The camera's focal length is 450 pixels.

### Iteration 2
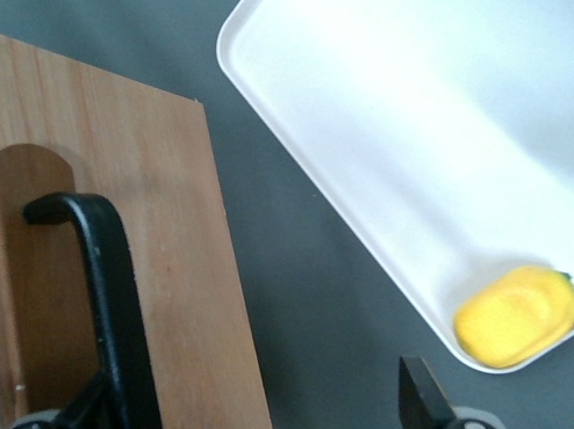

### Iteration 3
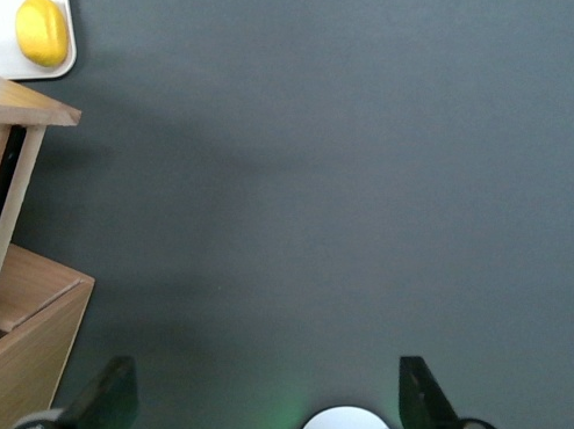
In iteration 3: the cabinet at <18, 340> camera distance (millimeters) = 487
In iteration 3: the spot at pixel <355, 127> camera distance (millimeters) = 585
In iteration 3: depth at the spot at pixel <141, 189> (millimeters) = 608
